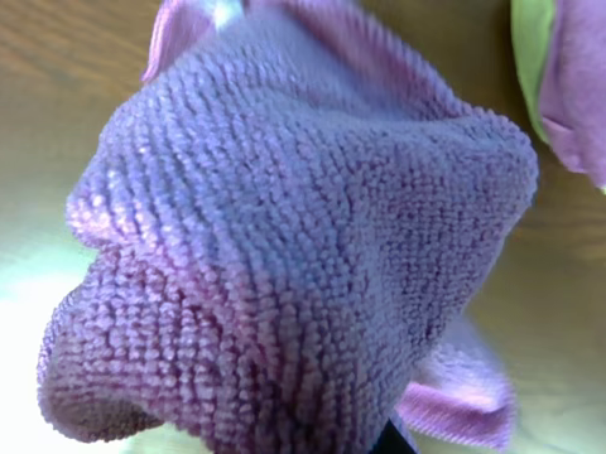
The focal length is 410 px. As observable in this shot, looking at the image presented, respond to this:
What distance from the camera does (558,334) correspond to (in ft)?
1.456

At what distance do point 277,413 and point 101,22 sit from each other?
0.380 metres

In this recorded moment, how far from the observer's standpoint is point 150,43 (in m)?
0.349

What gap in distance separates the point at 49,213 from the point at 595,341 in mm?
573

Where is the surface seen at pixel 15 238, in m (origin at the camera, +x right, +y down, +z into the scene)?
(-0.236, 0.010, 0.343)

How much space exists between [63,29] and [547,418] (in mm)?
614

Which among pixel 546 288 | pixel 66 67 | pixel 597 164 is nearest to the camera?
pixel 66 67

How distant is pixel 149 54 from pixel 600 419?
0.615 m

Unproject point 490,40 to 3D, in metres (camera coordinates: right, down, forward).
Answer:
(0.189, -0.188, 0.403)

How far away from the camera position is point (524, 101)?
1.361 feet

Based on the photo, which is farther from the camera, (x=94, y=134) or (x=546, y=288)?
(x=546, y=288)

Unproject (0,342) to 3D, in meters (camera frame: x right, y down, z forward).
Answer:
(-0.251, 0.096, 0.346)

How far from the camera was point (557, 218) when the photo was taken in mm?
432

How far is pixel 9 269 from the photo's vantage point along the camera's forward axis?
1.127 ft

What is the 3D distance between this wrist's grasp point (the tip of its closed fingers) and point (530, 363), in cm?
44.1

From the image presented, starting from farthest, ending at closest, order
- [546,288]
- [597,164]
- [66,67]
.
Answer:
1. [546,288]
2. [597,164]
3. [66,67]

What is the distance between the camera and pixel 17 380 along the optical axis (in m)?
0.350

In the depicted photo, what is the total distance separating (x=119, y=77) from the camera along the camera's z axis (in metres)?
0.347

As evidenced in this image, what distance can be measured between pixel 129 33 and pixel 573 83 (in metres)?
0.395

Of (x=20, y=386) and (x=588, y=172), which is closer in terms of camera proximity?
(x=20, y=386)

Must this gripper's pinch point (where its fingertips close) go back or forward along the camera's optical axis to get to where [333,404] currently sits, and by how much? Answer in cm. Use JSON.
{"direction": "back", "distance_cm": 3.1}

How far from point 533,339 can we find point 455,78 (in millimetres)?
292

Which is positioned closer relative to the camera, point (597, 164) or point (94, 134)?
point (94, 134)

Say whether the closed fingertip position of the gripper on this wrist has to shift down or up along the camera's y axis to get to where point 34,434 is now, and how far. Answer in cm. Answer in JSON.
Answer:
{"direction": "down", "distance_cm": 14.3}

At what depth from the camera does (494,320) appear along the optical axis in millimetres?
428

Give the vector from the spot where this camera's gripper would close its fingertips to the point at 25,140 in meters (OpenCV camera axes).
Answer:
(-0.228, -0.105, 0.243)

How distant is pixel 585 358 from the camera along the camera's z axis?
1.486 feet
